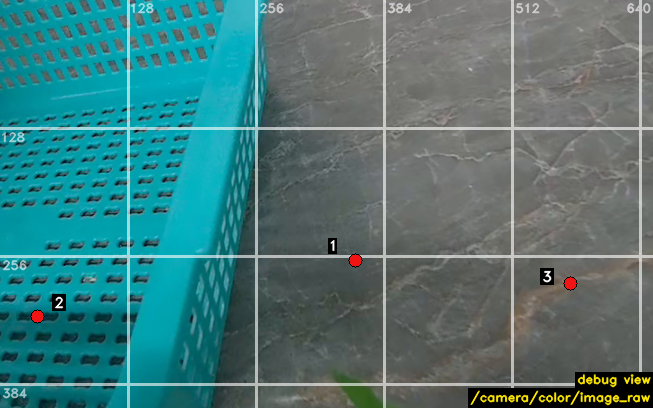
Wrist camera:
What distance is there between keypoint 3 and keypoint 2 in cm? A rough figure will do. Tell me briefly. The real-world distance between keypoint 3 and keypoint 2 is approximately 24 centimeters.
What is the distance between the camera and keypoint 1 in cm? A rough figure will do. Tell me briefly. Keypoint 1 appears at a camera distance of 26 centimeters.
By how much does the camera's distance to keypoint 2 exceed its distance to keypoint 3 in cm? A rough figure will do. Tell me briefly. The range offset of keypoint 2 beyond keypoint 3 is 4 centimeters.
